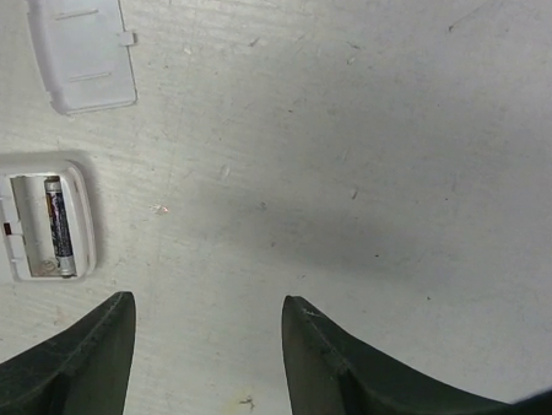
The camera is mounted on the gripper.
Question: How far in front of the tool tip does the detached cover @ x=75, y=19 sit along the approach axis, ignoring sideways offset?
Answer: 4.2 inches

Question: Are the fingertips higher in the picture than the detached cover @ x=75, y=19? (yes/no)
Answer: No

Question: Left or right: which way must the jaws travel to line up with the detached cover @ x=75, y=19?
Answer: Left

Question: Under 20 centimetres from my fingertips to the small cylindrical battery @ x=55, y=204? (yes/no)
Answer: Yes

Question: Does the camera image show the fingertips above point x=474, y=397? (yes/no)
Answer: Yes

